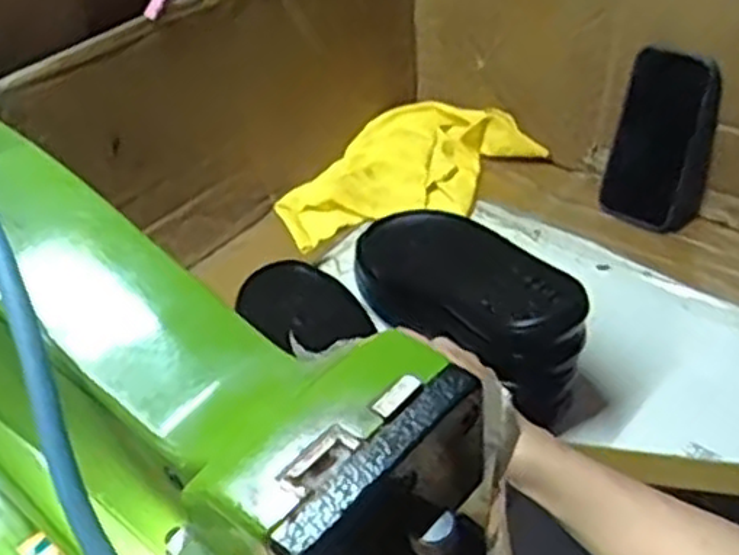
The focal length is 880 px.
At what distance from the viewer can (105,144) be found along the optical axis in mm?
813

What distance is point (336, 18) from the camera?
3.052 ft

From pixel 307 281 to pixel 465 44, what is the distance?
1.218 feet

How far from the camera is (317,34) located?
0.911 metres

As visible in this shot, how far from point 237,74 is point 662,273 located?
45.6 centimetres

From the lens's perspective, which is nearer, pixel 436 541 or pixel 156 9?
pixel 436 541

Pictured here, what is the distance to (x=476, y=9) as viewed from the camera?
0.956 meters

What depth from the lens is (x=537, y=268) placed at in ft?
2.231

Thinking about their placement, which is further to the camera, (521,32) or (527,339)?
(521,32)

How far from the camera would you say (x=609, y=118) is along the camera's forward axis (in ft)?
2.973

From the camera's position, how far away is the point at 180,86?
2.769 feet

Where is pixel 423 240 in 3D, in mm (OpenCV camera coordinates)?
(48, -33, 788)

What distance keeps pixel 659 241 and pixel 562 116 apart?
19.1 cm

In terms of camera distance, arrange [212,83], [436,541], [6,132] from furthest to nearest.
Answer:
[212,83] > [6,132] > [436,541]

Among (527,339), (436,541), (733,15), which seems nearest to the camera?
(436,541)

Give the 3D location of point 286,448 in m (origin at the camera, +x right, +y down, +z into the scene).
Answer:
(-0.021, 0.043, 0.224)

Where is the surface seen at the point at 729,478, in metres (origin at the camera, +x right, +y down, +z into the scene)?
(0.268, 0.150, 0.648)

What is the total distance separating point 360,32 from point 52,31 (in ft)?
1.162

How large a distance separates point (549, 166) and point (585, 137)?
0.052 m

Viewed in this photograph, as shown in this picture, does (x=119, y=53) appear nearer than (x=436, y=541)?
No

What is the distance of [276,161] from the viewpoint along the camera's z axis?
0.954 metres

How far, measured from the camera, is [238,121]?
0.902 metres
